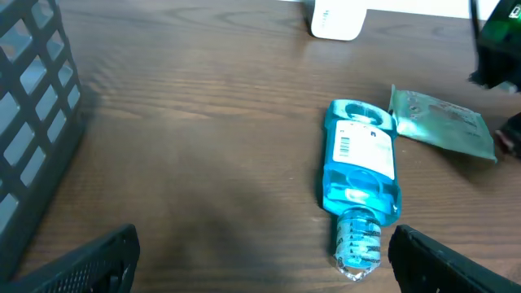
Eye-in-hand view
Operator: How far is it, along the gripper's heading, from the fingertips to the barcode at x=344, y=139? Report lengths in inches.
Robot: 6 inches
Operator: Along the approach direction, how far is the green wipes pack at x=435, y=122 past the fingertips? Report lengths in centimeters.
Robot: 21 centimeters
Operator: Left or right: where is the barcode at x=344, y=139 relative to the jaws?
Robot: right
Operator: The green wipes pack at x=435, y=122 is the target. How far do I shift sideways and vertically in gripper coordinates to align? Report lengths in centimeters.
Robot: right: 20 centimeters, down: 4 centimeters
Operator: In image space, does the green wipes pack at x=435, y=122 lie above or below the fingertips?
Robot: above
